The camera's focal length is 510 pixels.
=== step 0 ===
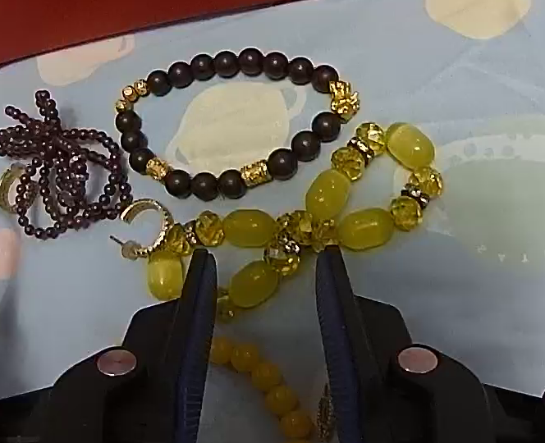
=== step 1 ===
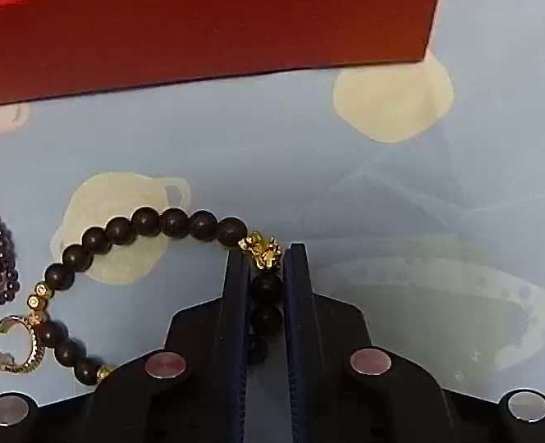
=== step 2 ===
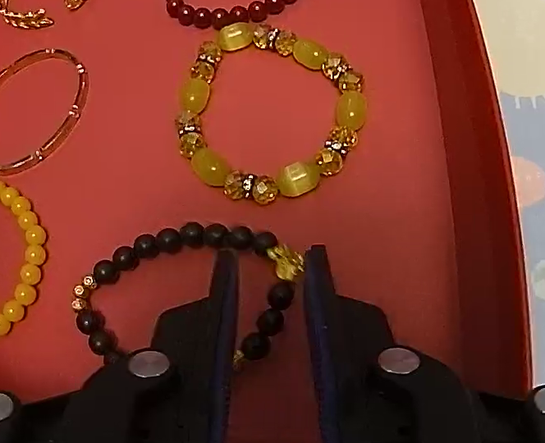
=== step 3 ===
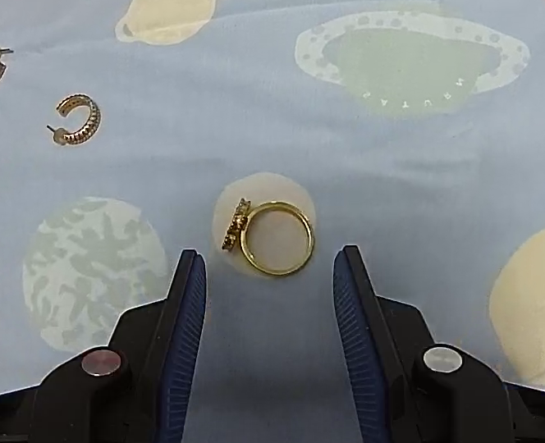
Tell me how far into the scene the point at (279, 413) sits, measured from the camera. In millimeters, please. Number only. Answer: 128
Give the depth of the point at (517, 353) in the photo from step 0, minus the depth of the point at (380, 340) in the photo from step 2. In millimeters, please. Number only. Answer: 24
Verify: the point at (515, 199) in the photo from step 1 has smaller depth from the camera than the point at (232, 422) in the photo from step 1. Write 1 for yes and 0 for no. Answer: 0
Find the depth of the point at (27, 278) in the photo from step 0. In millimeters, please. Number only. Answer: 155
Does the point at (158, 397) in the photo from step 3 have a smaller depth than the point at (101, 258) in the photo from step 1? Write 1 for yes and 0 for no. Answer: 1
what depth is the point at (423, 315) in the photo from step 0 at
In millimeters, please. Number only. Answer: 123
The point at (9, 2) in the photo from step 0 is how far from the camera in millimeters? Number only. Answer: 148
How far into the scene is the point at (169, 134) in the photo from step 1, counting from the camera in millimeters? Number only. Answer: 147
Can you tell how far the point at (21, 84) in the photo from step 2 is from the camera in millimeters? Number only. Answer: 198
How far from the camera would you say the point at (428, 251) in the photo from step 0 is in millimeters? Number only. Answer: 127
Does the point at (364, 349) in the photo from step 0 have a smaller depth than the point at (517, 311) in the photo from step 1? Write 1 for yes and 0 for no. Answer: 1
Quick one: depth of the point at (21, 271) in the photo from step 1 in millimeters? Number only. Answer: 143
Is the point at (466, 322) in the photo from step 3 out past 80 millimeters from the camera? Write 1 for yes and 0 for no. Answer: 1
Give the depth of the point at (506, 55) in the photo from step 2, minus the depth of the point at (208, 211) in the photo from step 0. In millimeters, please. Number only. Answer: 27
